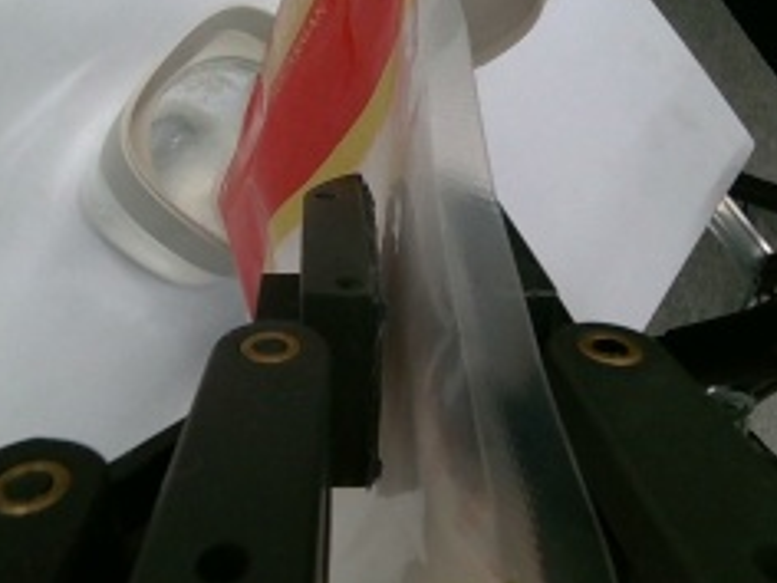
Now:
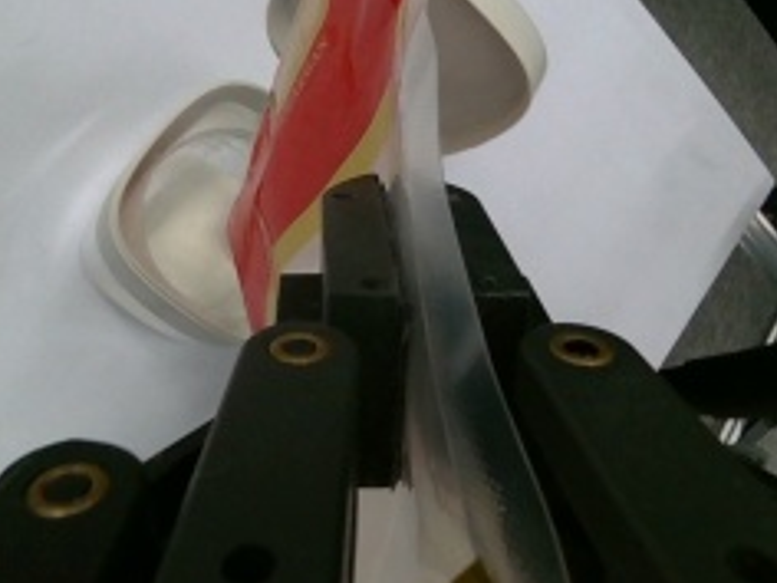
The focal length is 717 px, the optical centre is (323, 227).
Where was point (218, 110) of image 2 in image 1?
[222, 38]
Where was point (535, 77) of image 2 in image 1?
out of view
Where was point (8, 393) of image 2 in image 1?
[6, 337]
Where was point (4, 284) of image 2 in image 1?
[2, 227]
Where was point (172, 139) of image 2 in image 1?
[179, 64]
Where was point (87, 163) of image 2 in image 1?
[84, 107]
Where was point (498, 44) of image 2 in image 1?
out of view
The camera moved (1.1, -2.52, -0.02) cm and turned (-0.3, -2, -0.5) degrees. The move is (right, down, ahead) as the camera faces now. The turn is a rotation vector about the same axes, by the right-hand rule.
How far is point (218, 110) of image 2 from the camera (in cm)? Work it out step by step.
Same point in image 1: (222, 38)
Lens distortion: small
With the camera's turn undone = (222, 38) rotated by (0.3, 2, 0.5) degrees = (249, 34)
Disparity in y = 34 - 110 = -76 px
Pixels from centre = 34 - 227 = -193 px
Depth = (focal length × move down - pixels from centre × move ahead) / disparity = (717 × (-2.52) - (-193) × (-0.02)) / (-76) = (-1806.84 - 3.86) / (-76) = -1810.7 / (-76) = 23.8 cm
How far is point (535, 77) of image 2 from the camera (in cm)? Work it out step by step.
Same point in image 1: out of view, so can't triangulate
Depth by eye ≈ 18.1 cm
